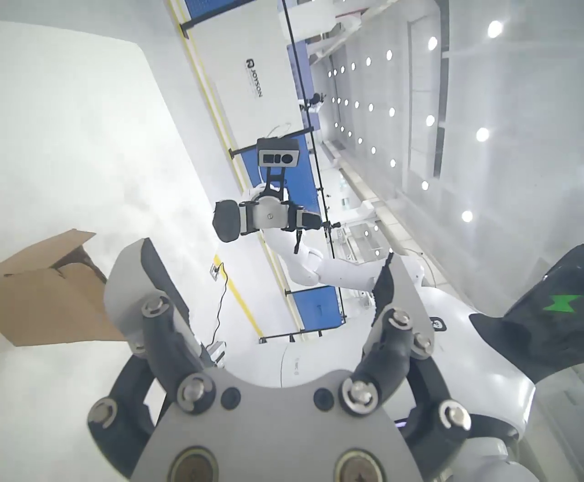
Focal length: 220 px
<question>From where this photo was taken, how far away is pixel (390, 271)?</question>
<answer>Around 105 mm.</answer>
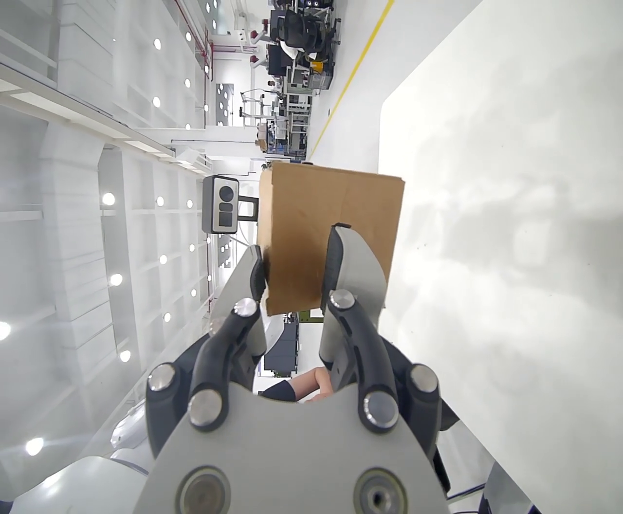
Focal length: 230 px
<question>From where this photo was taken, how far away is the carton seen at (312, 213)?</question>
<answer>Around 128 mm.</answer>
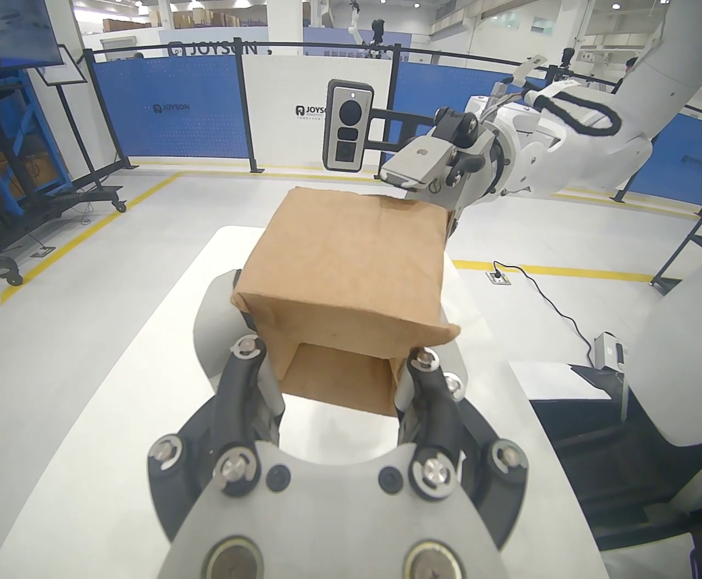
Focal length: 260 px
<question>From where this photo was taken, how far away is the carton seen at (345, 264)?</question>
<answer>Around 99 mm.</answer>
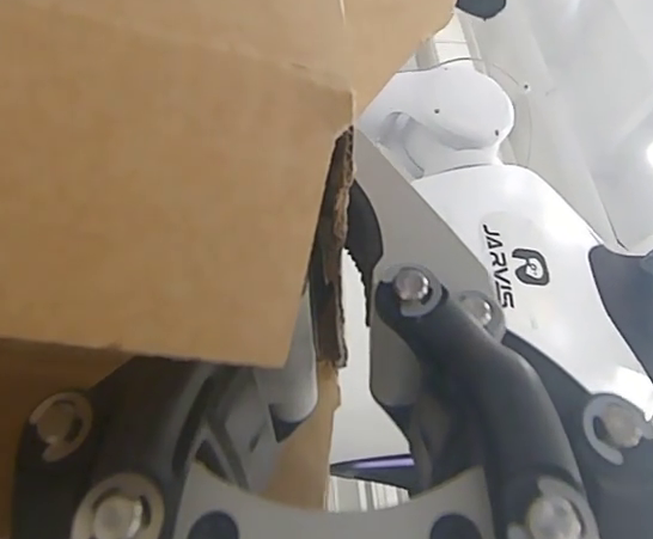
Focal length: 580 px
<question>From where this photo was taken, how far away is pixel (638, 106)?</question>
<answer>Around 4492 mm.</answer>
